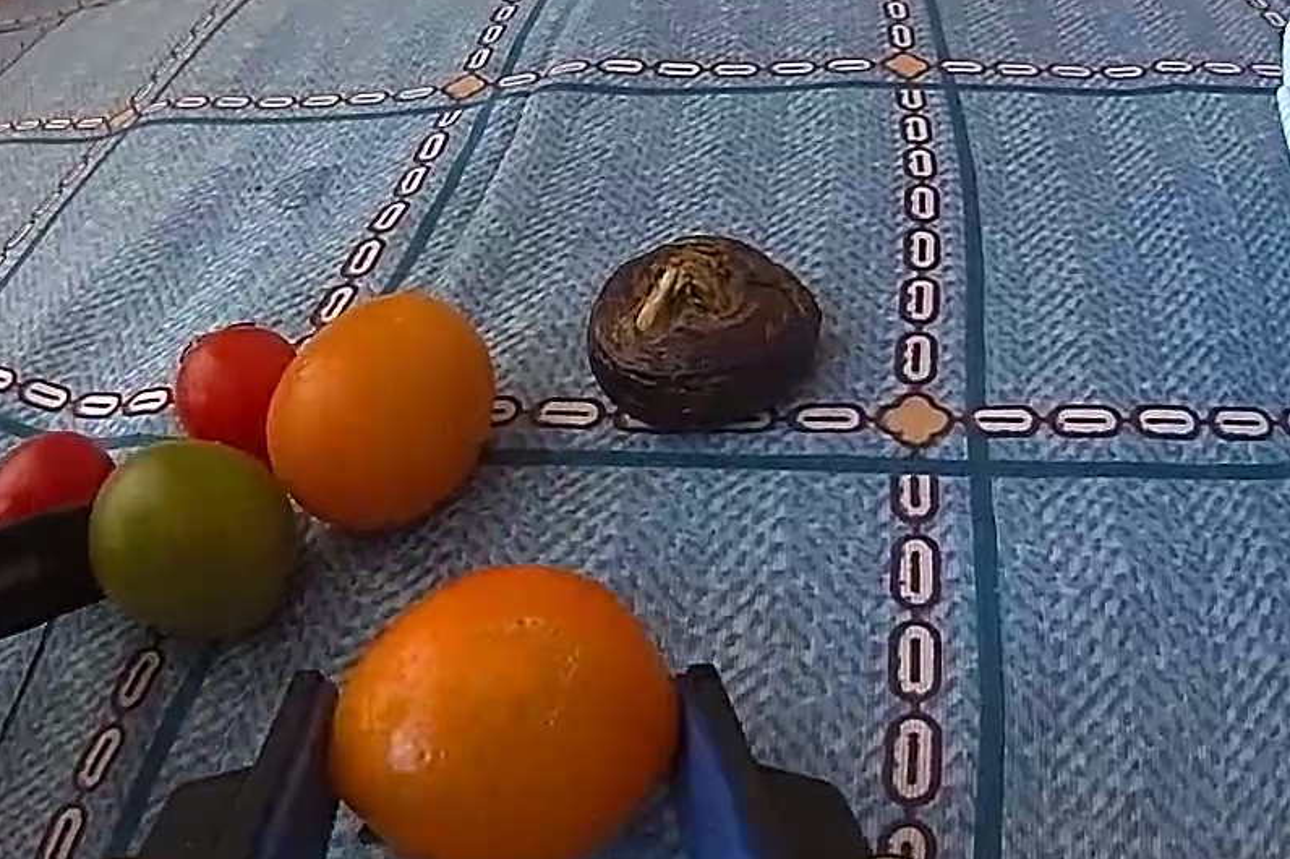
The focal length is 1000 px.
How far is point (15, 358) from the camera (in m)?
0.227
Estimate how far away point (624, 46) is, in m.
0.275
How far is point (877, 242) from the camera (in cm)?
19.8
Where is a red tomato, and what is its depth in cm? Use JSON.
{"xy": [221, 391], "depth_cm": 18.3}
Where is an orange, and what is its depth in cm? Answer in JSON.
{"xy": [509, 720], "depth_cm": 10.3}
